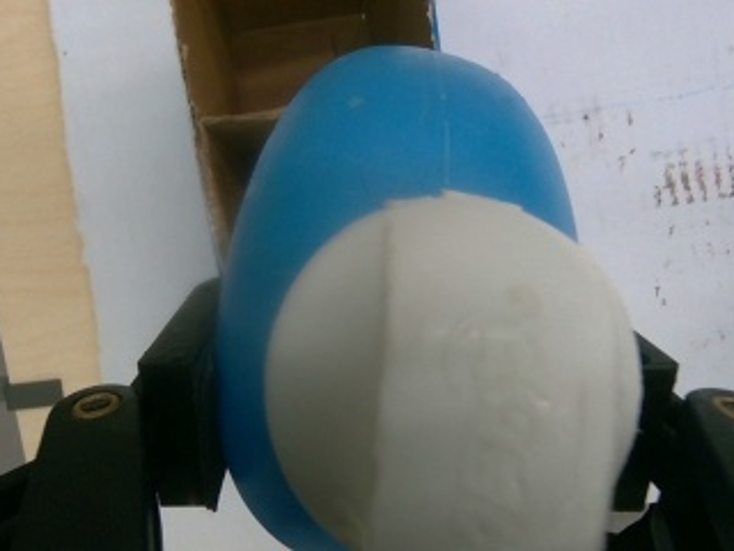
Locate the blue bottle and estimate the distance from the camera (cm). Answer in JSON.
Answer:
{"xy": [397, 196], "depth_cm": 6.9}

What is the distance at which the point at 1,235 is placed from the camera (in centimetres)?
35.3

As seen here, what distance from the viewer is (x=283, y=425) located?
63 mm

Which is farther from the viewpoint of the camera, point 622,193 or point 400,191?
point 622,193

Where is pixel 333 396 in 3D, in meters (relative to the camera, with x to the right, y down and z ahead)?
(-0.004, 0.015, 0.060)

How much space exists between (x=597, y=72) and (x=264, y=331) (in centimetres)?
37.8

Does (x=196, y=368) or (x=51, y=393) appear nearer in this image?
(x=196, y=368)

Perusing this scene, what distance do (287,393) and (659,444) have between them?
0.056m

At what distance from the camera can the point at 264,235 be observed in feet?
0.247

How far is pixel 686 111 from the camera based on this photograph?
1.226ft

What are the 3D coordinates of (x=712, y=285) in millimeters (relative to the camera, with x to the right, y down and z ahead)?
(255, 8, 385)

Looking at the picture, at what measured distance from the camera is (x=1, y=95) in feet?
1.128

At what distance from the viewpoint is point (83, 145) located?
34.4 centimetres

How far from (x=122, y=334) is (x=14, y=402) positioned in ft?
0.349

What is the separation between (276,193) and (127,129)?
324 mm

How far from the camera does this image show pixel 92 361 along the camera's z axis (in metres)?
0.365

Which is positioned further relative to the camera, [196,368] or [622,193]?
[622,193]

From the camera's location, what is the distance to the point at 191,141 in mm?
348
